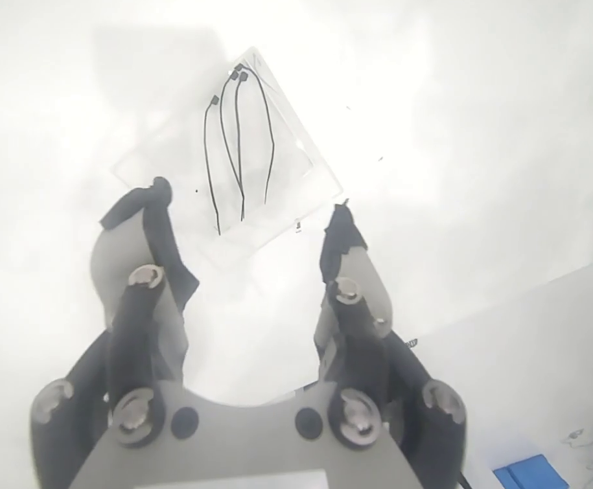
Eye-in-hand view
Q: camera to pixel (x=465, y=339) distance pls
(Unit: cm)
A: 175.0 cm.
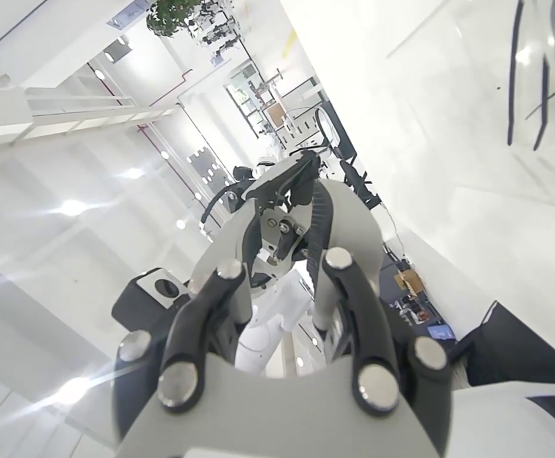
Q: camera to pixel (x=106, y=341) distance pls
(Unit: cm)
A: 435.7 cm.
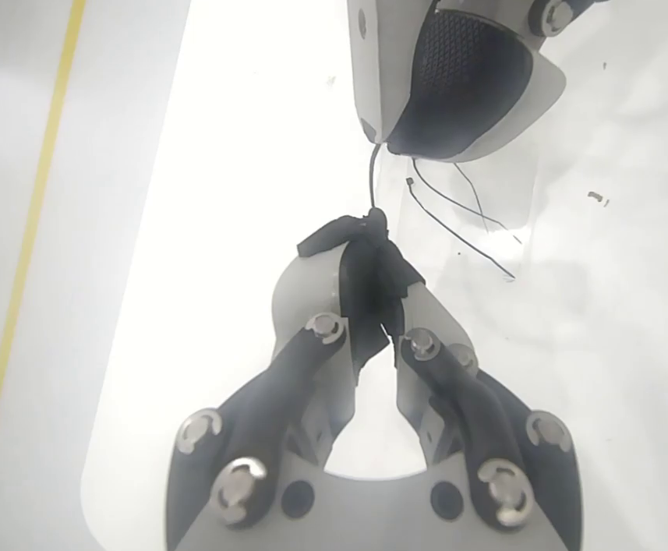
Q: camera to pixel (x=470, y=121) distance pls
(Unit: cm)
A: 8.4 cm.
